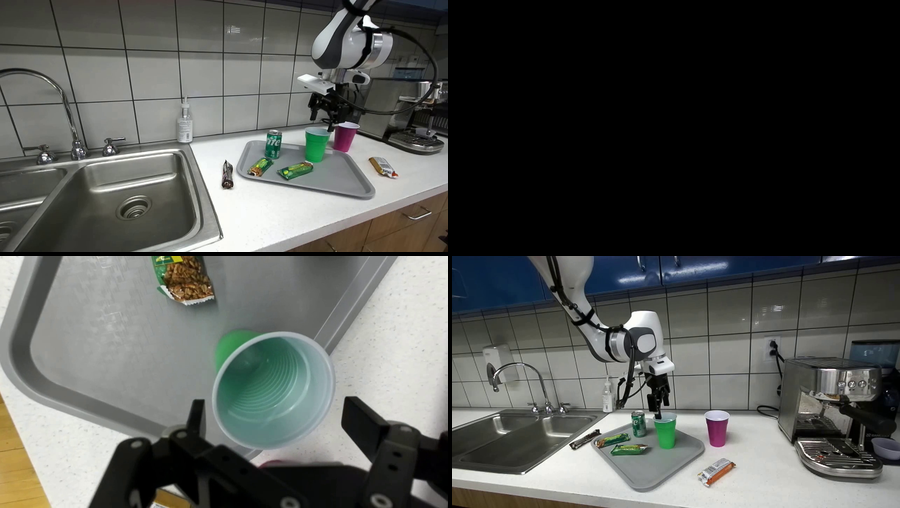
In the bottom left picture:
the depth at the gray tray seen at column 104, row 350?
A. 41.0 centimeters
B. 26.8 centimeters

B

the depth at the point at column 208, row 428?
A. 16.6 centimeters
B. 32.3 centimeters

B

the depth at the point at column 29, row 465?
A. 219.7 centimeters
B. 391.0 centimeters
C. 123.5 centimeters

C

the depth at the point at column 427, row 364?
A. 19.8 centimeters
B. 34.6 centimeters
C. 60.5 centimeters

B

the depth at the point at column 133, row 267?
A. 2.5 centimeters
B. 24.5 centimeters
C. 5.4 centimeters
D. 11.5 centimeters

B

